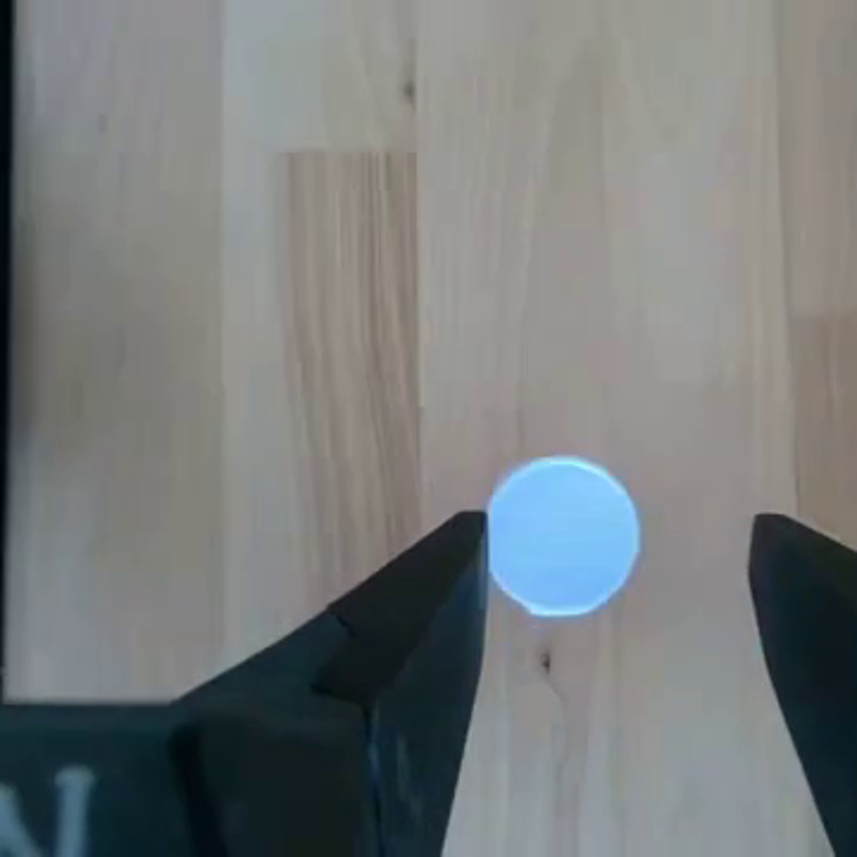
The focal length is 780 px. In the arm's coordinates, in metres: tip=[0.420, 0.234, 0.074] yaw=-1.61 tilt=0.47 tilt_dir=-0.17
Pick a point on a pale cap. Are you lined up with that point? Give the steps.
Pale cap: pixel (563, 536)
Where the gripper would land: (602, 549)
Offset right in the image ≈ -0.006 m
Offset up in the image ≈ 0.002 m
Image right, in the arm's axes = (cos(yaw), sin(yaw)) = (cos(-1.61), sin(-1.61)) = (-0.039, -0.999)
Image up, in the arm's axes = (-sin(yaw), cos(yaw)) = (0.999, -0.039)
Move = offset right * image right + offset up * image up = -0.006 * (-0.039, -0.999) + 0.002 * (0.999, -0.039) = (0.002, 0.006) m
New position = tip + move = (0.420, 0.234) + (0.002, 0.006) = (0.422, 0.240) m
Length of the move = sqrt(0.002^2 + 0.006^2) = 0.006 m
Lined up (within 0.02 m)? 0.006 < 0.02, so yes
